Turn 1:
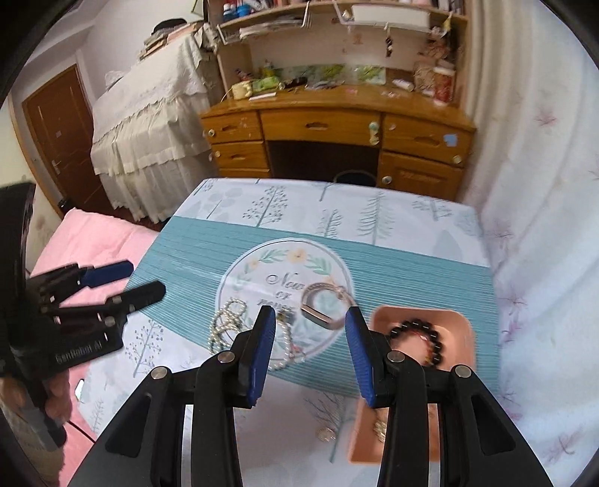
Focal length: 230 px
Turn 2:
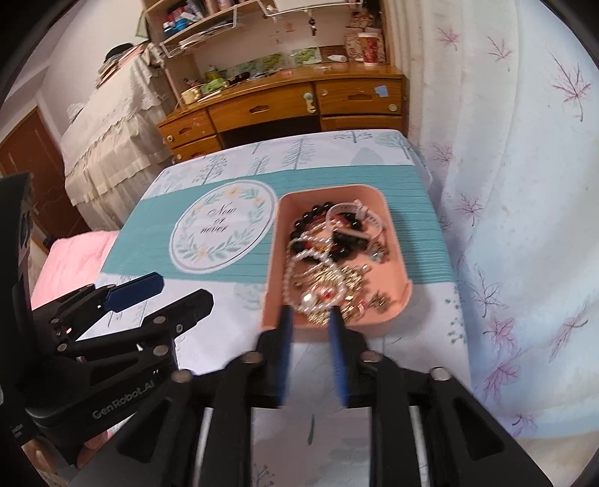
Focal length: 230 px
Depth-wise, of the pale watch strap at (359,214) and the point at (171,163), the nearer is the pale watch strap at (359,214).
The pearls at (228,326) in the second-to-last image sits 30.2 centimeters from the camera.
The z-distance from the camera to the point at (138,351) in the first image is 28.0 centimeters.
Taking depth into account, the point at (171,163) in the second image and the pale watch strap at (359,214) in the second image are 134.2 centimeters apart.
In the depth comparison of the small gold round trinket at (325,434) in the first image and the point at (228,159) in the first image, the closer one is the small gold round trinket at (325,434) in the first image.
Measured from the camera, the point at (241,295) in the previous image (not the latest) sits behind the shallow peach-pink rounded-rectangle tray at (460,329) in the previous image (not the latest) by 10.1 centimeters.
